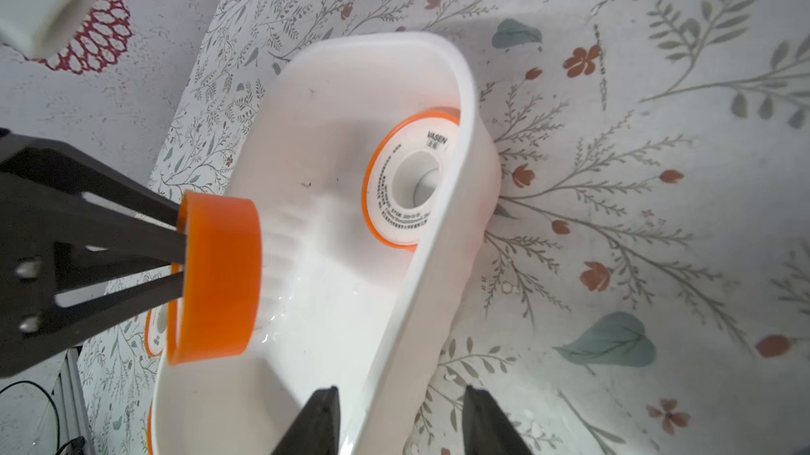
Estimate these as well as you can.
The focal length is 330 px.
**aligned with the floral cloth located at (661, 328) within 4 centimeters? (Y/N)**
N.

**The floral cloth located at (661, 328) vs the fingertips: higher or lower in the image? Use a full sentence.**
The floral cloth located at (661, 328) is higher in the image.

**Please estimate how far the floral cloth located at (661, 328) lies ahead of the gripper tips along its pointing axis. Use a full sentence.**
Along the tool axis, the floral cloth located at (661, 328) sits beyond the tool tip by 31 millimeters.

